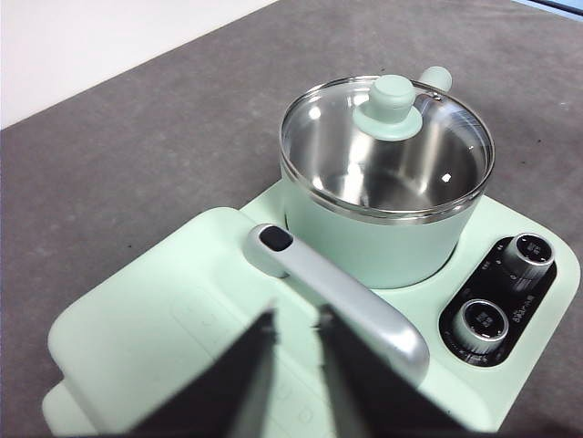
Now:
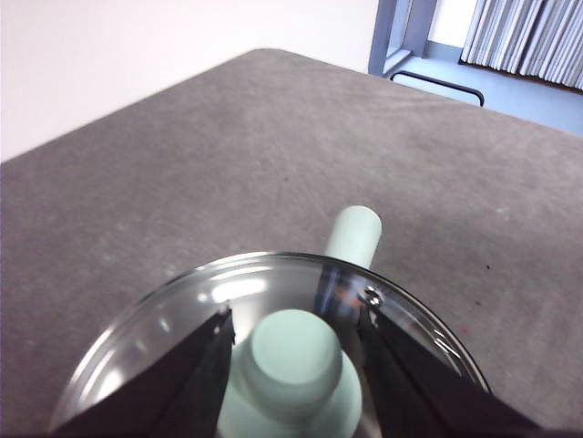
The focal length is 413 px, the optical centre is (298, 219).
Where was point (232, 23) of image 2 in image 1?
out of view
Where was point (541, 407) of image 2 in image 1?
[554, 225]
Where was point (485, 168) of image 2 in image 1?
[559, 70]
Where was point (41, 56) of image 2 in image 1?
out of view
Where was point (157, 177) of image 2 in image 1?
[284, 63]
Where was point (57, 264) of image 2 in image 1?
[224, 114]
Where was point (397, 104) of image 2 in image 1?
[490, 13]
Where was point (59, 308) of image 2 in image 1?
[229, 138]
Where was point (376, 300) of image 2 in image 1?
[439, 99]
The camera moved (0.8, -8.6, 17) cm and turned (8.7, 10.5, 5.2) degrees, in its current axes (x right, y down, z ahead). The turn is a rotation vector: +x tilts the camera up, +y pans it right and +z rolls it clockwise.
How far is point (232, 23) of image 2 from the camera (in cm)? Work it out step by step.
In image 1: out of view, so can't triangulate
Depth by eye ~ 74.5 cm
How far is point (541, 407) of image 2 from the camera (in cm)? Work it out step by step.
In image 1: (554, 225)
Lens distortion: small
Corrected for the turn = (554, 225) rotated by (-8.7, -10.5, -5.2) degrees = (463, 267)
Parallax in y = 267 - 407 = -140 px
Pixels from centre = 267 - 219 = 48 px
Depth = (focal length * move down - pixels from centre * move ahead) / parallax = (413 * (-8.6) - 48 * 17) / (-140) = (-3551.8 - 816) / (-140) = -4367.8 / (-140) = 31.2 cm
